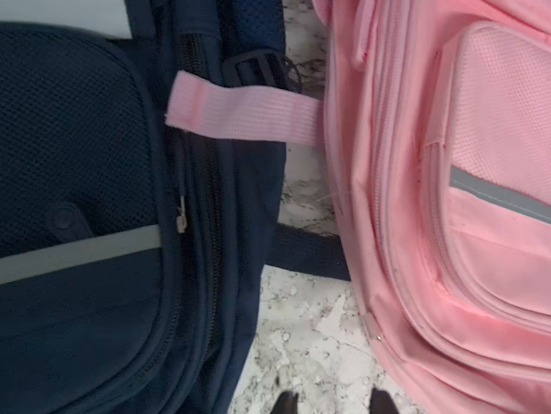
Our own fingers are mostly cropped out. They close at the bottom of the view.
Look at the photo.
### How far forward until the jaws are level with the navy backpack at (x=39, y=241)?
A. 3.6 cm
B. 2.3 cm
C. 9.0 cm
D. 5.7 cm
D.

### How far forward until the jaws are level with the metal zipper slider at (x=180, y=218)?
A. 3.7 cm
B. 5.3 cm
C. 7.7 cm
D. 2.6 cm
C.

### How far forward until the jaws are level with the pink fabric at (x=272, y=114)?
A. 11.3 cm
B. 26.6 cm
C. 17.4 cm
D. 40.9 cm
A.

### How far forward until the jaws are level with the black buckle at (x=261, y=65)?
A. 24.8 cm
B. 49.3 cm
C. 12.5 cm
C.

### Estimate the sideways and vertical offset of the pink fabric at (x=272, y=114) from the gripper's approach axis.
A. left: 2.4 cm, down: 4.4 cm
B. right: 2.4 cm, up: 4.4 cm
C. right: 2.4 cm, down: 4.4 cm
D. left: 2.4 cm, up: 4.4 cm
D.

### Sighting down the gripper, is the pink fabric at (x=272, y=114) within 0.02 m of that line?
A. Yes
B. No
B.

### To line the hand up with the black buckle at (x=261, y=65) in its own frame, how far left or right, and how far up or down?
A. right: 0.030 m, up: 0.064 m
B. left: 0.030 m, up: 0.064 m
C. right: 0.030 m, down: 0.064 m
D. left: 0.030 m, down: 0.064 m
B.

